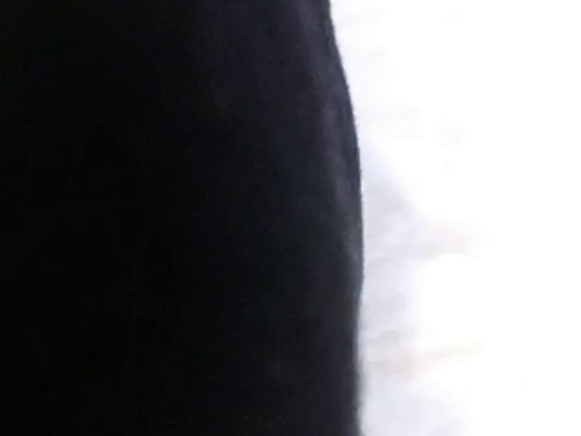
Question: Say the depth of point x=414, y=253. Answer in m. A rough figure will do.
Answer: Point x=414, y=253 sits about 0.31 meters away.

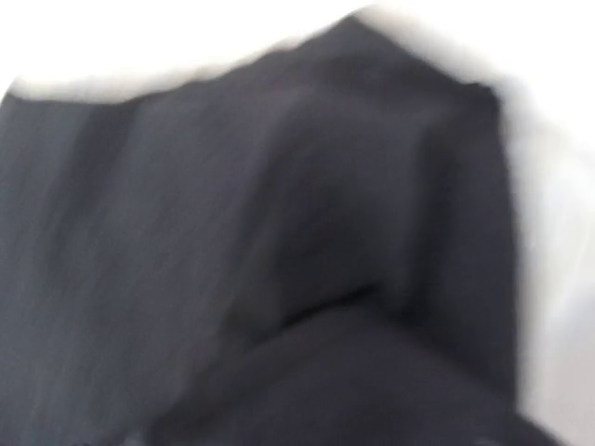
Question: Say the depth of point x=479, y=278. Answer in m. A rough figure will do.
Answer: Point x=479, y=278 sits about 0.11 meters away.

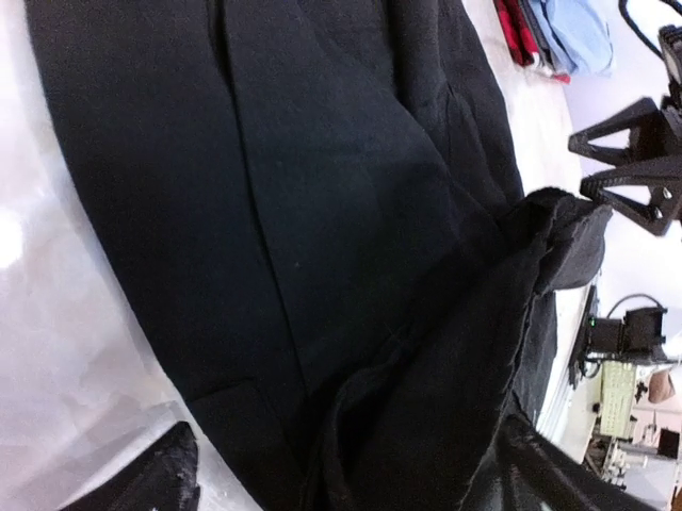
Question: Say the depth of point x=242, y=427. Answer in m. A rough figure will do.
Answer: Point x=242, y=427 sits about 0.12 meters away.

